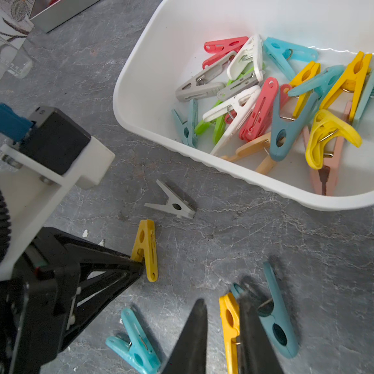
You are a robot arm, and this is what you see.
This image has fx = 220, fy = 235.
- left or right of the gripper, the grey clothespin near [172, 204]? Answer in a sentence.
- For alignment with the grey clothespin near [172, 204], the direction of travel is left.
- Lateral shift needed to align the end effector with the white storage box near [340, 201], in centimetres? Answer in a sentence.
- To be in line with the white storage box near [340, 201], the fingertips should slide 6.1 centimetres right.
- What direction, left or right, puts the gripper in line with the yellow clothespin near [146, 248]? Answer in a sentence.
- For alignment with the yellow clothespin near [146, 248], the direction of travel is left.
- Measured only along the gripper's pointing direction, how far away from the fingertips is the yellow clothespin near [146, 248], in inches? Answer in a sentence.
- The approach-axis offset between the TCP and the yellow clothespin near [146, 248] is 4.0 inches.
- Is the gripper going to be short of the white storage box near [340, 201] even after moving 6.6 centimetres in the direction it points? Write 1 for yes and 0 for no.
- 0
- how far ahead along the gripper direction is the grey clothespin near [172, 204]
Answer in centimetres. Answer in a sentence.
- The along-axis distance from the fingertips to the grey clothespin near [172, 204] works out to 12.2 centimetres.
